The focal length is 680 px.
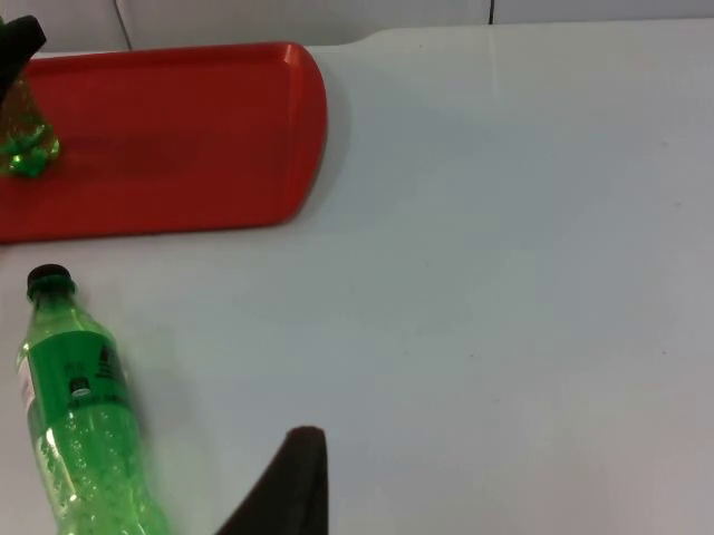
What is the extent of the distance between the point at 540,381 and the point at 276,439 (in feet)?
0.575

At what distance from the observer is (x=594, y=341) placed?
46.3 centimetres

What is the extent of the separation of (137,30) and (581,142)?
488 millimetres

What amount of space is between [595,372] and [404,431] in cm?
13.2

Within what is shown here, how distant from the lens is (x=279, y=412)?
1.454 feet

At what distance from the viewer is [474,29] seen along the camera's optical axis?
72.3cm

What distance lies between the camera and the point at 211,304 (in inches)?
19.84

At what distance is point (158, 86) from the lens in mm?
686

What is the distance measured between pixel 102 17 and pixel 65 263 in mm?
343

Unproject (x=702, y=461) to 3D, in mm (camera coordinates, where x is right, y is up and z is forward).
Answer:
(205, -104, 405)

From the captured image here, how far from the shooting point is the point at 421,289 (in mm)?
502

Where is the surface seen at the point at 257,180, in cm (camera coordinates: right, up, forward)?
(-8.5, 9.3, 58.8)

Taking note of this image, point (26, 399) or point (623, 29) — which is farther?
point (623, 29)

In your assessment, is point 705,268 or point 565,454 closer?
point 565,454

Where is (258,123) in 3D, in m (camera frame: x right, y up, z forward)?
(-0.091, 0.154, 0.640)

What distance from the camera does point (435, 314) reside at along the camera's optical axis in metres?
0.486

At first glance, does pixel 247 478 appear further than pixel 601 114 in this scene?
No

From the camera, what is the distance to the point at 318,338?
1.572ft

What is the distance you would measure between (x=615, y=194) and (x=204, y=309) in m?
0.337

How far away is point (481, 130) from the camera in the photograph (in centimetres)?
61.5

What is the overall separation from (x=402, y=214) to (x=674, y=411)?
0.805 feet

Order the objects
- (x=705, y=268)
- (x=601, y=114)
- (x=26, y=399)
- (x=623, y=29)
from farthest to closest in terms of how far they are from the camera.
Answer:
(x=623, y=29)
(x=601, y=114)
(x=705, y=268)
(x=26, y=399)

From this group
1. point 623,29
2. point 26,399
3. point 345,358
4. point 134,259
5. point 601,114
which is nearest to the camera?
point 26,399
